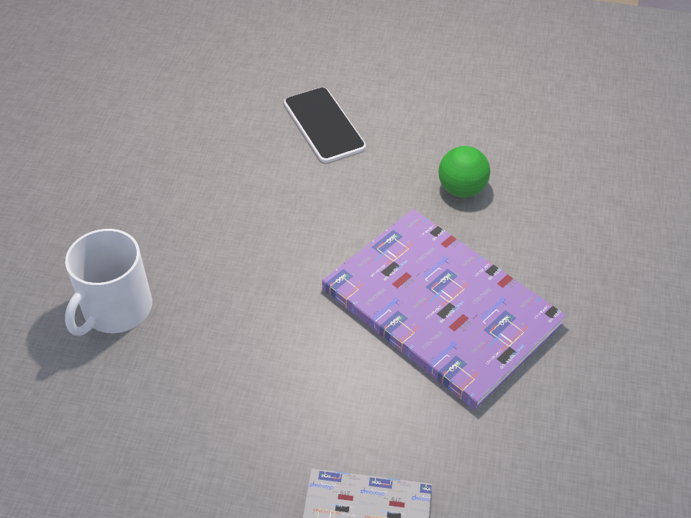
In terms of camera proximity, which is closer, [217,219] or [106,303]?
[106,303]

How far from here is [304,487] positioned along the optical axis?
0.955 meters

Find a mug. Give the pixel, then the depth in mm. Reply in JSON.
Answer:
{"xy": [111, 297], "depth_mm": 1027}

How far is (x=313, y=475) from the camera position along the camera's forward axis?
37.57 inches

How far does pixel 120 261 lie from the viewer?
1.099 m

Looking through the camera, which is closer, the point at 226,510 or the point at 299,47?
the point at 226,510

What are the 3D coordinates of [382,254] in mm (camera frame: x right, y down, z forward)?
(45, -6, 1133)

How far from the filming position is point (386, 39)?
143.1 centimetres

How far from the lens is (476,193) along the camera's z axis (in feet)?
3.912

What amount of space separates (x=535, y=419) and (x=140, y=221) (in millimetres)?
549

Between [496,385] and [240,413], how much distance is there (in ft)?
0.929

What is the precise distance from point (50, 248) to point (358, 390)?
17.13 inches

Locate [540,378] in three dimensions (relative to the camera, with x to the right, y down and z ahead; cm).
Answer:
(21.9, 13.4, 104.1)

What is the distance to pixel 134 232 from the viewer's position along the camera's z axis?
1177 millimetres

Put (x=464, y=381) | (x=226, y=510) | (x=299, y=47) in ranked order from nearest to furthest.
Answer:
1. (x=226, y=510)
2. (x=464, y=381)
3. (x=299, y=47)

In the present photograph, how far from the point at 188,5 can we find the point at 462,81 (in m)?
0.463

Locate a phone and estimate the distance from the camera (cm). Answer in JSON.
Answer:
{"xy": [324, 124], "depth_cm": 129.5}

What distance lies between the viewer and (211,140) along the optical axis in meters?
1.285

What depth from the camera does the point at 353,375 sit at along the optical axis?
1.042 metres
